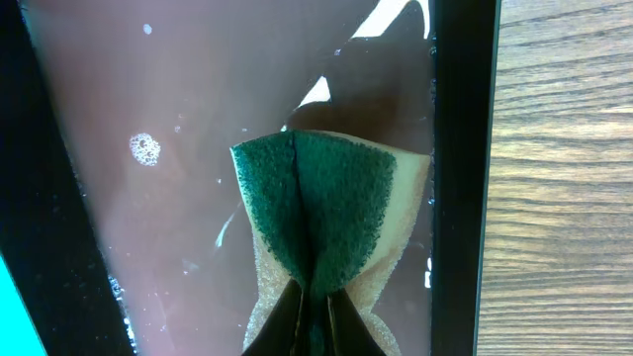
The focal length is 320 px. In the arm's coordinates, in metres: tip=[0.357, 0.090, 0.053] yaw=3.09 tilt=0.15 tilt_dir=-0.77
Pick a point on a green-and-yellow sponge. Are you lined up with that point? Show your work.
Green-and-yellow sponge: at (321, 209)
Spot straight below the gripper: (313, 294)
Gap right in the picture ≈ 0.002 m
Gap up in the picture ≈ 0.024 m
Picture right, in the arm's axes = (cos(yaw), sin(yaw)) = (cos(3.09), sin(3.09)) = (-0.999, 0.052)
Picture up, in the arm's axes = (-sin(yaw), cos(yaw)) = (-0.052, -0.999)
Move = gap right × picture right + gap up × picture up = 0.002 × (-0.999, 0.052) + 0.024 × (-0.052, -0.999) = (-0.003, -0.024) m
Goal = tip + move = (0.357, 0.090) + (-0.003, -0.024) = (0.354, 0.066) m
Length of the move = √((-0.003)² + (-0.024)²) = 0.024 m
Lined up (within 0.02 m)? 0.024 ≥ 0.02, so no
